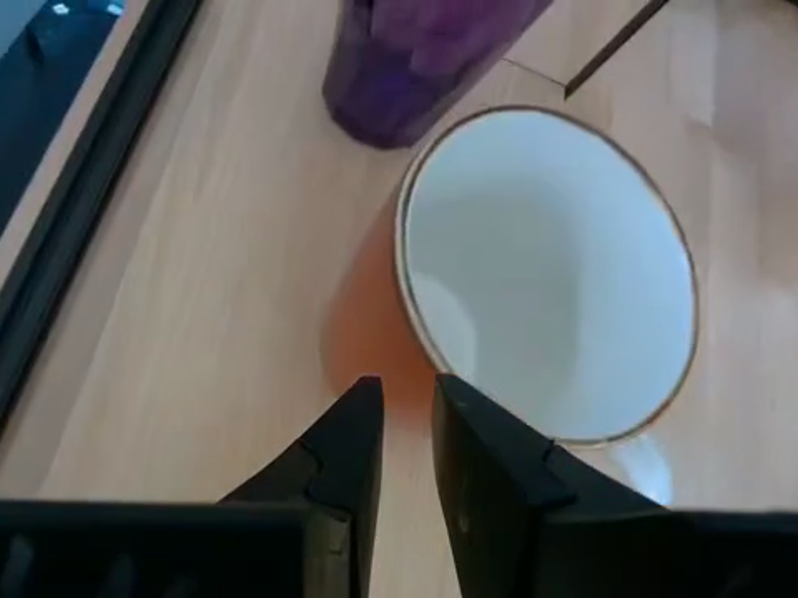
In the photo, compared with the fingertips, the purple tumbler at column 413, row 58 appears higher.
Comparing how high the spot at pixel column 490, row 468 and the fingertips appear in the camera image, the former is lower.
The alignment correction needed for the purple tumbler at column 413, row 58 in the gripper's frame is 1.2cm right and 7.5cm up.
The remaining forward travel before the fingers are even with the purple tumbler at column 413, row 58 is 14.5cm.
